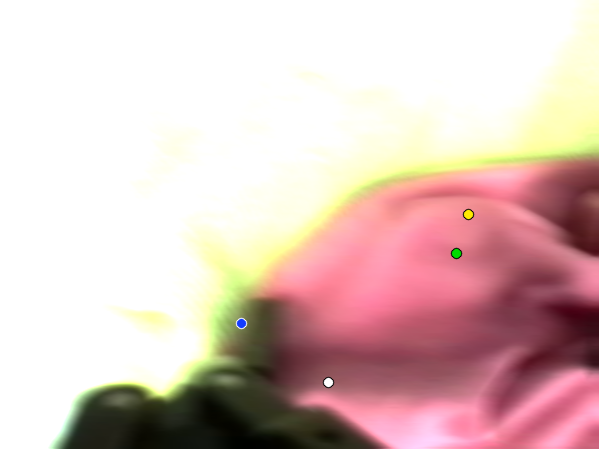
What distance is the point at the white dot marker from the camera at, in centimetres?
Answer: 15.6 cm.
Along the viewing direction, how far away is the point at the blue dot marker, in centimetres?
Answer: 16.2 cm.
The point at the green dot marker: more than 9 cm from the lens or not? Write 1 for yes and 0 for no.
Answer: 1
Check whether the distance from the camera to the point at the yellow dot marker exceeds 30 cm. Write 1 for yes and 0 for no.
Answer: 0
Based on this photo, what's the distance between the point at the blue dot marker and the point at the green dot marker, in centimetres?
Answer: 6.5 cm.
